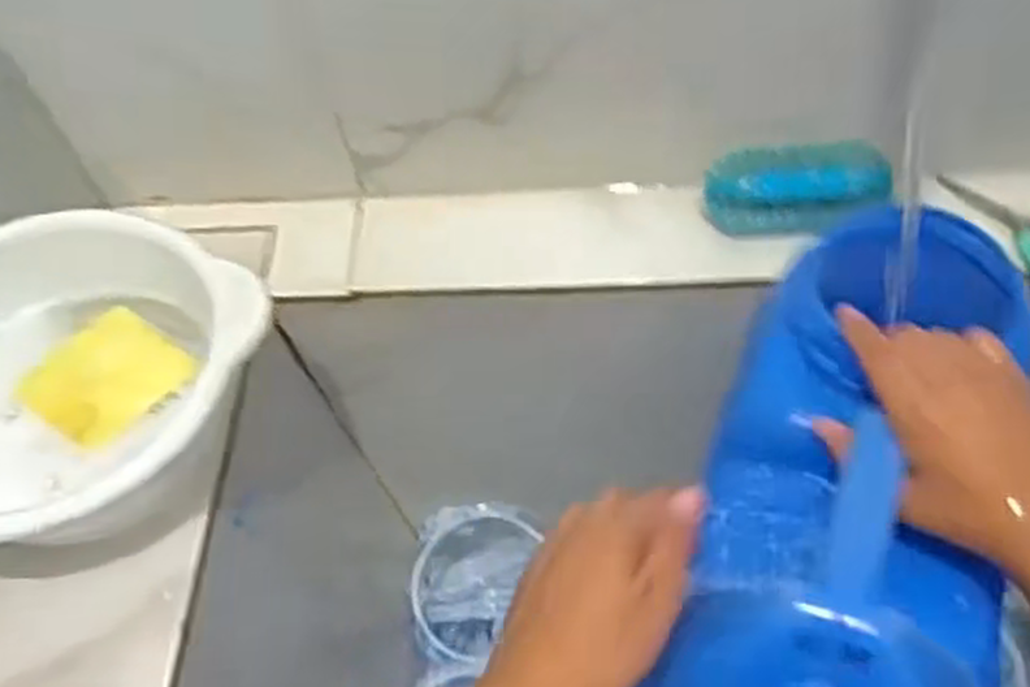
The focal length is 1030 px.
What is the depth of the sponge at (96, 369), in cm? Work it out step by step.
Edge pixels: (49, 429), (166, 333)
Physical size ≈ 8.7 cm
Size in pixels = √((166 − 49)² + (429 − 333)²) = 151 px
Distance from the camera = focal length × physical size / size in pixels = 1030 × 8.7 / 151 = 59.3 cm
